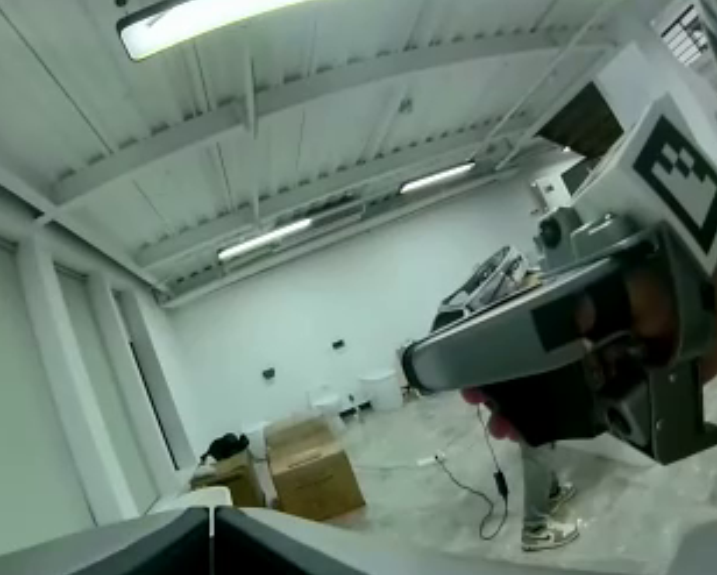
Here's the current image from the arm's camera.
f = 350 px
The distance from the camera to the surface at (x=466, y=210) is 5.7 m.
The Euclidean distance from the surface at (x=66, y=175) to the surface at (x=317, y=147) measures 2.3 m.
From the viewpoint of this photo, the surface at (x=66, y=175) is 1.8 m away.
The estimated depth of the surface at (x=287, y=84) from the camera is 2.3 m.
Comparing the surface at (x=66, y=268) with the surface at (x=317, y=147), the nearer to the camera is the surface at (x=66, y=268).
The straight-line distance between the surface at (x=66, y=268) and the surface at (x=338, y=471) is 2.8 m.
